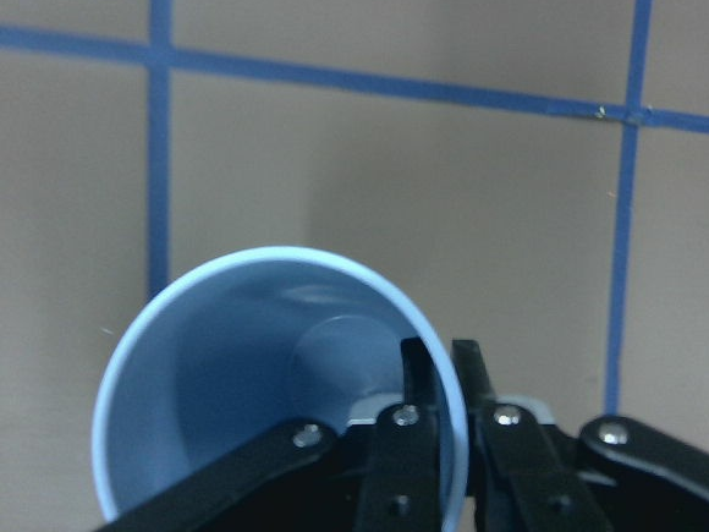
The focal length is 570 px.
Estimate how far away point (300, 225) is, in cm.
27.9
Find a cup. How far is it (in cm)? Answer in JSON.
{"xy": [246, 360], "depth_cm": 20.2}
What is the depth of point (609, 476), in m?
0.104
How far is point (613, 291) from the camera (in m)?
0.325
